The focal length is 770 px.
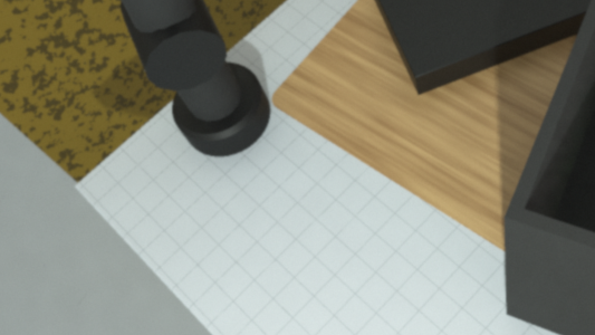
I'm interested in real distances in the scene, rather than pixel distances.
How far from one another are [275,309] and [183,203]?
12.3 centimetres

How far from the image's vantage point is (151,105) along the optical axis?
0.989m

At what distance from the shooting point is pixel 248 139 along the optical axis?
0.630 meters

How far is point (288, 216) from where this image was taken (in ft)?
1.987

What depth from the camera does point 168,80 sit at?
1.797 ft

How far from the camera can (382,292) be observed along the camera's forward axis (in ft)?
1.833

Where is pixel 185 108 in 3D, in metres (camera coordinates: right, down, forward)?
(-0.089, -0.047, 0.633)

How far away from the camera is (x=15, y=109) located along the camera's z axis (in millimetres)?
852

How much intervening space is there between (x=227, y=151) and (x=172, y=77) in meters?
0.104

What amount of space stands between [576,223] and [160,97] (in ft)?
1.965

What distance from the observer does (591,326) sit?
0.467 meters

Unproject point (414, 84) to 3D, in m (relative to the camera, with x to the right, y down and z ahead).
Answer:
(0.095, -0.068, 0.621)

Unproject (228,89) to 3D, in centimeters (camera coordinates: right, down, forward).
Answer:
(-5.3, -6.0, 60.2)

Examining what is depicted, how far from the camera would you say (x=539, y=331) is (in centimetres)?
51.8

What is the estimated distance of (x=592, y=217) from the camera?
1.774 feet
